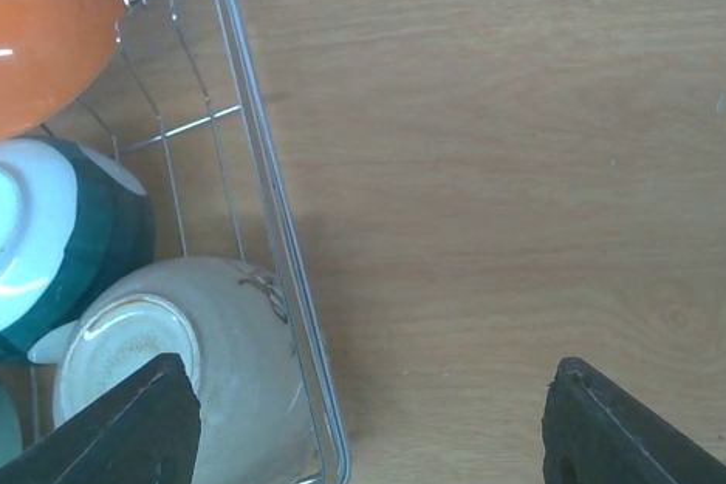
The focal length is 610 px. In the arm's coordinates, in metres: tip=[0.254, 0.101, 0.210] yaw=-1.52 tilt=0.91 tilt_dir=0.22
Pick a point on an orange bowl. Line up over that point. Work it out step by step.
Orange bowl: pixel (8, 37)
Spot straight below the gripper: (469, 432)
Offset right in the image ≈ -0.188 m
Offset up in the image ≈ 0.163 m
Image right, in the arm's axes = (cos(yaw), sin(yaw)) = (cos(-1.52), sin(-1.52)) = (0.051, -0.999)
Image up, in the arm's axes = (-sin(yaw), cos(yaw)) = (0.999, 0.051)
Move = offset right × image right + offset up × image up = -0.188 × (0.051, -0.999) + 0.163 × (0.999, 0.051) = (0.153, 0.196) m
Target = tip + move = (0.254, 0.101) + (0.153, 0.196) = (0.407, 0.297) m
Length of the move = √(0.153² + 0.196²) = 0.249 m
Lined up before moving (within 0.02 m)? 0.249 ≥ 0.02, so no
